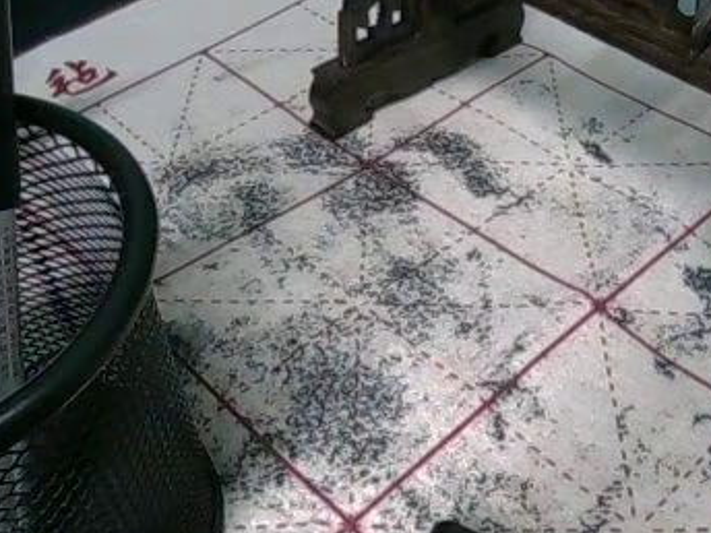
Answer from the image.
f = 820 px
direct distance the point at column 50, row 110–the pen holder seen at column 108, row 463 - 7 cm.
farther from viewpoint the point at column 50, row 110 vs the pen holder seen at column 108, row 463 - The point at column 50, row 110.
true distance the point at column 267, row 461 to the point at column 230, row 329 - 5 cm.
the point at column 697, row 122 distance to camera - 30 cm.
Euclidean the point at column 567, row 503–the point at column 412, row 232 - 10 cm.
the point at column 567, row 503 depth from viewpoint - 20 cm.
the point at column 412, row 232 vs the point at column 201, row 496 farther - The point at column 412, row 232.
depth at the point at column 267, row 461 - 21 cm.
